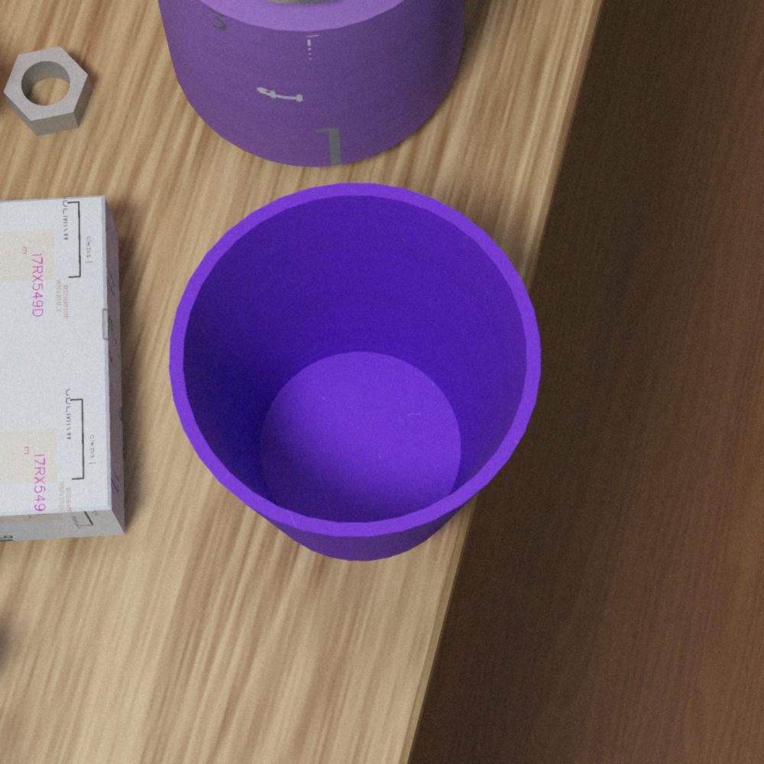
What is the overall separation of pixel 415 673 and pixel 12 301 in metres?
0.133

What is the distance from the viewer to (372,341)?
0.531 m

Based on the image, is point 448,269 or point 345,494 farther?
point 345,494

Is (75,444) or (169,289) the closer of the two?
(75,444)

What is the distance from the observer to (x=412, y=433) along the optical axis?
0.530m

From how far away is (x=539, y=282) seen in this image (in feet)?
4.157

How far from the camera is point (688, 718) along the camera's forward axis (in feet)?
3.904

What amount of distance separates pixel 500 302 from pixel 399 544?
0.061 meters

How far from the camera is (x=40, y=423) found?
507 mm

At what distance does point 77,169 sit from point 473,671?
0.691 metres

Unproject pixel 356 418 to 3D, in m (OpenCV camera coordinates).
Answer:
(-0.006, 0.009, 0.531)

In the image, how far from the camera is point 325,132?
0.529 metres

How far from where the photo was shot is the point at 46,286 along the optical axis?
51.7cm

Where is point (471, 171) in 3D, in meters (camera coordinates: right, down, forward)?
(0.023, -0.055, 0.555)

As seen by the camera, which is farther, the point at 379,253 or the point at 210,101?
the point at 210,101

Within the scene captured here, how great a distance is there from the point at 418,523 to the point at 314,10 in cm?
11.8

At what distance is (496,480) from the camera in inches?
48.47
